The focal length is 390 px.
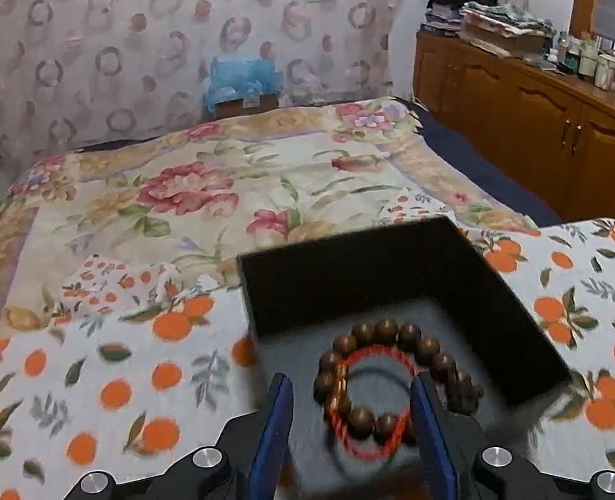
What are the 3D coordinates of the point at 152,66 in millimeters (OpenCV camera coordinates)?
(-775, -905, 1649)

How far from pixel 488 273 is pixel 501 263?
0.317 feet

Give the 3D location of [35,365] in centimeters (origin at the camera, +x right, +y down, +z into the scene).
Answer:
(-19.4, 7.3, 21.5)

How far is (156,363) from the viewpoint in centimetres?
21.8

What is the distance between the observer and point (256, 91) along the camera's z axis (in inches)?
70.20

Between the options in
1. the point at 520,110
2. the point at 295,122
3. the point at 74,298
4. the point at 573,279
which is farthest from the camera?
the point at 520,110

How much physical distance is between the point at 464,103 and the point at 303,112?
934 millimetres

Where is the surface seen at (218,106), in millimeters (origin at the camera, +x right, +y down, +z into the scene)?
(-431, -686, 1733)

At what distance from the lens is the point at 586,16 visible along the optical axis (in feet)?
4.087

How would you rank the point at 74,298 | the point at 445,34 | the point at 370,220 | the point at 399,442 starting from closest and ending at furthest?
the point at 399,442 < the point at 74,298 < the point at 370,220 < the point at 445,34

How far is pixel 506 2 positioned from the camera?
1.521 metres

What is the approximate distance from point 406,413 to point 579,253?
23.4 cm

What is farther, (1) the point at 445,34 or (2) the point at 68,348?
(1) the point at 445,34

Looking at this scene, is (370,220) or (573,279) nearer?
(573,279)

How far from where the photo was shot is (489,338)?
0.643 feet

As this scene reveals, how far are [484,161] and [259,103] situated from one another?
3.594ft

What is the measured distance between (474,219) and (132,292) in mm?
713

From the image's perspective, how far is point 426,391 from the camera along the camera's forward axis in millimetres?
95

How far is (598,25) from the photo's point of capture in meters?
1.233

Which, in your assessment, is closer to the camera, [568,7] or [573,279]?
[573,279]

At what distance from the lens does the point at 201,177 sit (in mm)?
1008

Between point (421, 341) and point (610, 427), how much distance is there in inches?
5.39

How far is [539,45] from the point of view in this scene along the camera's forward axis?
1352mm
